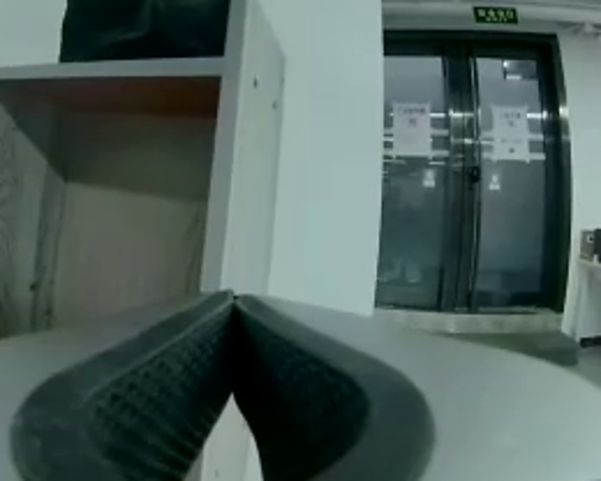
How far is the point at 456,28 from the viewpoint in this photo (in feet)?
8.907

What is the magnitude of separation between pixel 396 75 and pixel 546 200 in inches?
68.22

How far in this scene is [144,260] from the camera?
13.62 inches

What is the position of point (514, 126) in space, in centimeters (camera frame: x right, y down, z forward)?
(192.9, -87.5, 282.0)

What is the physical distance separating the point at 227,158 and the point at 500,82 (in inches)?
135.91

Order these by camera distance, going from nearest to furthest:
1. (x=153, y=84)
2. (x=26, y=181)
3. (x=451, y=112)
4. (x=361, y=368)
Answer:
(x=361, y=368) < (x=153, y=84) < (x=26, y=181) < (x=451, y=112)

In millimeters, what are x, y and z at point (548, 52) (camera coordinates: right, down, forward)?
(2431, -1534, 2680)

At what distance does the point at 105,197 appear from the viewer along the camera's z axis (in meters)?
0.345

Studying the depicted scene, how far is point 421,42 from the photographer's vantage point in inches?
110.47

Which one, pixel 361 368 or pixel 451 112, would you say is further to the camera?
pixel 451 112

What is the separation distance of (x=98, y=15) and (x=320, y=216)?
0.286 meters

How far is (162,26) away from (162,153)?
15.2cm

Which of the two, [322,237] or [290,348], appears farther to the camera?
[322,237]

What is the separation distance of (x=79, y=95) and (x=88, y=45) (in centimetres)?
5.1

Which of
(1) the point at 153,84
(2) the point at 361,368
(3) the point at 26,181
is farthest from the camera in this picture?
(3) the point at 26,181

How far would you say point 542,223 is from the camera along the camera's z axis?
9.508 ft

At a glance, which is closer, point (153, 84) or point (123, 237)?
point (153, 84)

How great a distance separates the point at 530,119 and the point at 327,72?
10.951ft

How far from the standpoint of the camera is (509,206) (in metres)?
2.906

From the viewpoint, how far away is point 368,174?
307 millimetres

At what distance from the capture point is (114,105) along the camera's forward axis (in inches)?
11.21

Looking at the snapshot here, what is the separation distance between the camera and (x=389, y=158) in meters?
2.950

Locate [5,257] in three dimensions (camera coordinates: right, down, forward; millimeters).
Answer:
(-294, 40, 290)
